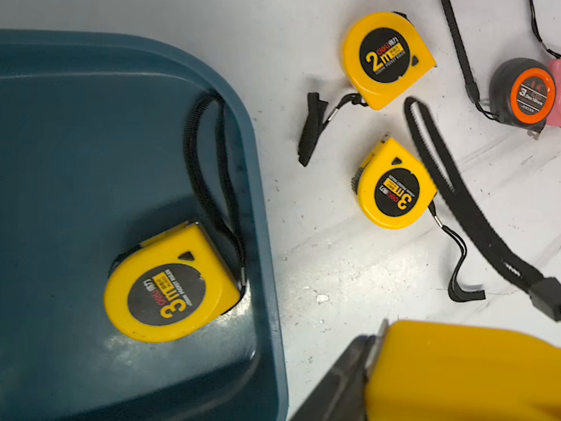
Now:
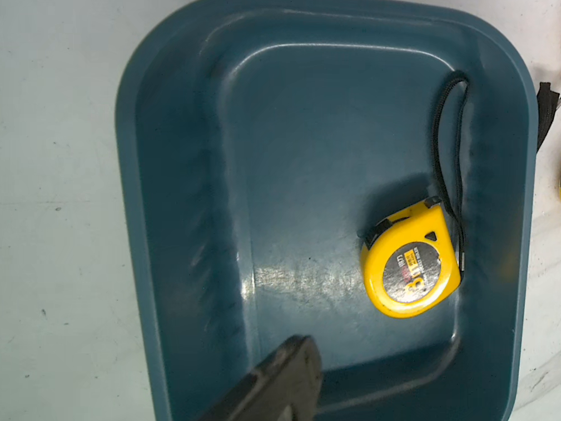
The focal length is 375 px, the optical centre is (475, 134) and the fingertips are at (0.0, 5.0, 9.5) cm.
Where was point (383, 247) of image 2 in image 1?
[124, 274]
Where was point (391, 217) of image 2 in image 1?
[145, 242]
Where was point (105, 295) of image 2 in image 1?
out of view
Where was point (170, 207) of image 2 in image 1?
out of view
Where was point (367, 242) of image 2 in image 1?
[112, 270]
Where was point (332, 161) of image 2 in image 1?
[65, 192]
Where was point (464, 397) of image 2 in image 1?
[262, 416]
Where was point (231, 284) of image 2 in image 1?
out of view
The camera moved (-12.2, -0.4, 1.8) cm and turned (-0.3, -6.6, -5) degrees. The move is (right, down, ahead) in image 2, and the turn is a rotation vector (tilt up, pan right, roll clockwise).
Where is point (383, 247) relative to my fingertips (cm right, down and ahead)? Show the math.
In image 1: (124, 274)
Lens distortion: small
With the camera's turn undone = (124, 274) rotated by (0.3, 6.6, 5) degrees = (189, 232)
Disparity in x = 189 − 383 = -194 px
Pixels from centre = 189 − 475 = -286 px
Depth = (focal length × move right − pixels from centre × move ahead) / disparity = (375 × (-12.2) − (-286) × 1.8) / (-194) = (-4575 − (-514.8)) / (-194) = -4060.2 / (-194) = 20.9 cm
Right of the camera ≈ -5.1 cm
Down from the camera ≈ 5.9 cm
Offset = (right, down, depth) − fingertips = (-5.1, 5.9, 20.9) − (0.0, 5.0, 9.5) = (-5.1, 0.9, 11.4) cm
Would the fingertips close on that exact spot? no
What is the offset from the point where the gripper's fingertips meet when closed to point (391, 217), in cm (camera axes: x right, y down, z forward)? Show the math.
In image 1: (145, 242)
Lens distortion: small
With the camera's turn undone = (145, 242) rotated by (0.3, 6.6, 5) degrees = (208, 206)
Disparity in x = 208 − 391 = -183 px
Pixels from centre = 208 − 475 = -267 px
Depth = (focal length × move right − pixels from centre × move ahead) / disparity = (375 × (-12.2) − (-267) × 1.8) / (-183) = (-4575 − (-480.6)) / (-183) = -4094.4 / (-183) = 22.4 cm
Right of the camera ≈ -5.1 cm
Down from the camera ≈ 4.7 cm
Offset = (right, down, depth) − fingertips = (-5.1, 4.7, 22.4) − (0.0, 5.0, 9.5) = (-5.1, -0.3, 12.9) cm
Would the fingertips close on that exact spot? no
